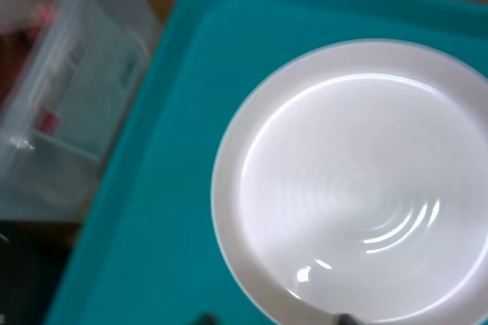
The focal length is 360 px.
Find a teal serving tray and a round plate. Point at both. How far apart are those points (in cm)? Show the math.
Teal serving tray: at (147, 275), depth: about 25.0 cm
Round plate: at (379, 189), depth: about 22.7 cm
Offset across the image: about 16.4 cm
Depth offset = 25.0 - 22.7 = 2.3 cm
Straight-line distance = sqrt(offset across the image^2 + depth offset^2) = sqrt(16.4^2 + 2.3^2) = 16.6 cm
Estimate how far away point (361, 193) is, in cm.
22.9
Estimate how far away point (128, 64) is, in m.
0.243
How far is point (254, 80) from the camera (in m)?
0.263
